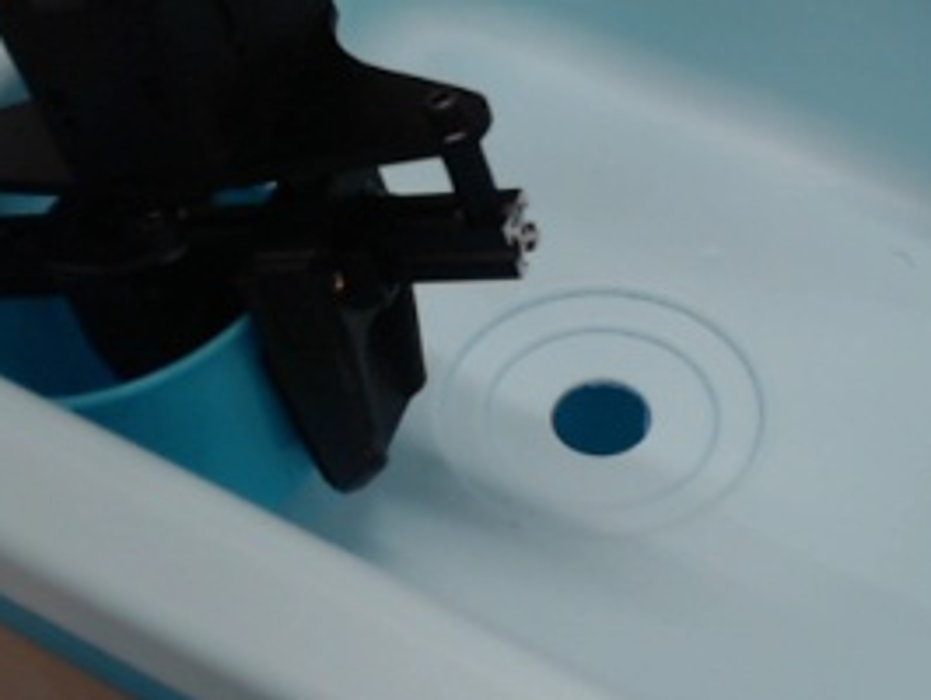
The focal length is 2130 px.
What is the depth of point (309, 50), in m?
0.332
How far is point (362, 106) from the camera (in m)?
0.315
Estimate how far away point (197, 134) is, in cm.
30.7
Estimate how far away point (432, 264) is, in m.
0.321
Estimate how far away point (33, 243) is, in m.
0.343
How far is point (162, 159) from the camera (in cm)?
31.2
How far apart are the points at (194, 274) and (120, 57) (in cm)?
4.8
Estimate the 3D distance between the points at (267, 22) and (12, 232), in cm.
6.0
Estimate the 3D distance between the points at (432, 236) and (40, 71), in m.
0.061
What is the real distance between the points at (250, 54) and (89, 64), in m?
0.026
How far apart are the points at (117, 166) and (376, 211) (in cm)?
3.9
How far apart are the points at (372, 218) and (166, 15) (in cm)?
4.7
